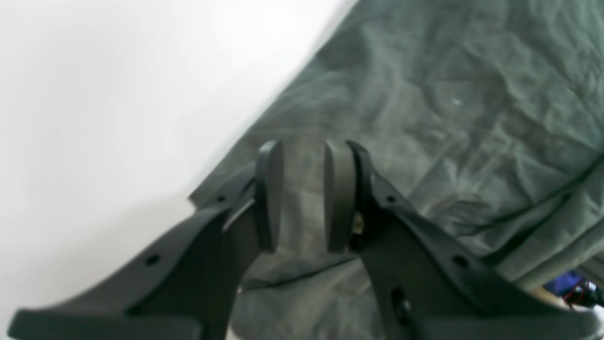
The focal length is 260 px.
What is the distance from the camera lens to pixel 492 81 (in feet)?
0.56

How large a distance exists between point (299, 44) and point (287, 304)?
0.18m

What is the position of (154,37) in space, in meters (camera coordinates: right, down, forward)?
(-0.103, -0.092, 0.187)

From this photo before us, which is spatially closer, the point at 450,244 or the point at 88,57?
the point at 450,244

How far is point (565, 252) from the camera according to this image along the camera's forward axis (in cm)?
18.0

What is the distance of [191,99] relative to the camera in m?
0.19

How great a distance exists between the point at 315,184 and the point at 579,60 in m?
0.19

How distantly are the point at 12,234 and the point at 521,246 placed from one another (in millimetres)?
407

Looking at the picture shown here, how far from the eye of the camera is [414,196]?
186 mm

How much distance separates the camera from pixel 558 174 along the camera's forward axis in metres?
0.18

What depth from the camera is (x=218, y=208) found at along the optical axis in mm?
80

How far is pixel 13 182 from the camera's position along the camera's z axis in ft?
0.71

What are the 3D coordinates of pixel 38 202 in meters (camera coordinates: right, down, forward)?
(-0.216, 0.027, 0.218)

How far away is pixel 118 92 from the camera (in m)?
0.20

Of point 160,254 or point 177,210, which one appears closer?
point 160,254

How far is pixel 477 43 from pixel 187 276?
0.679ft

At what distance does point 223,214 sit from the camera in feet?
0.26

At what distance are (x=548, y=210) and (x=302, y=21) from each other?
0.716 ft

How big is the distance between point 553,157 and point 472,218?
69 millimetres

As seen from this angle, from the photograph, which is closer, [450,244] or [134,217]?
[450,244]

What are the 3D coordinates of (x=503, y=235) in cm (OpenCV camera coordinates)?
(14.5, 4.8, 18.3)
